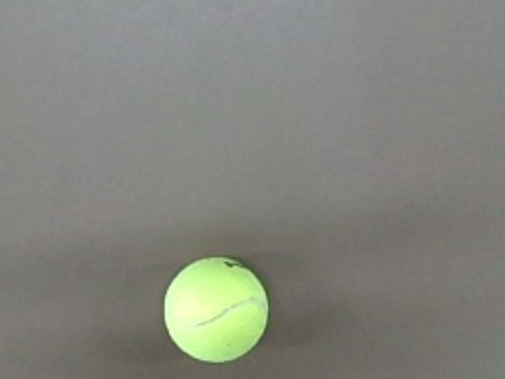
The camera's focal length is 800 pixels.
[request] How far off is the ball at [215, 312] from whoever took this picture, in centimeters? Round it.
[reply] 53 centimeters or so.
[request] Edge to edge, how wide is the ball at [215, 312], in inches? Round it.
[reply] 3 inches, roughly.
